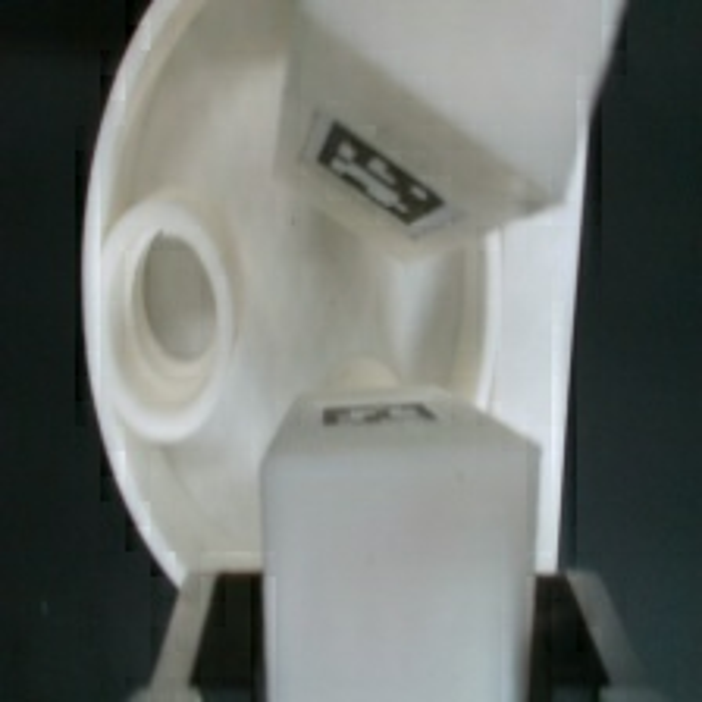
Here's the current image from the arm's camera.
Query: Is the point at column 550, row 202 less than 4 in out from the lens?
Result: Yes.
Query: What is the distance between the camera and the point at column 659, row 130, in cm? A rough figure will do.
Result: 16 cm.
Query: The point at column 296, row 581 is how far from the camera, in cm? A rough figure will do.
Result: 7 cm.
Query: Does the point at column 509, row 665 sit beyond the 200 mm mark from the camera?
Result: No.
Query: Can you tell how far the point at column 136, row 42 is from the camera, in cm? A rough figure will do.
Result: 11 cm.
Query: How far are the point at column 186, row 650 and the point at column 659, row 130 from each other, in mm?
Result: 163 mm.
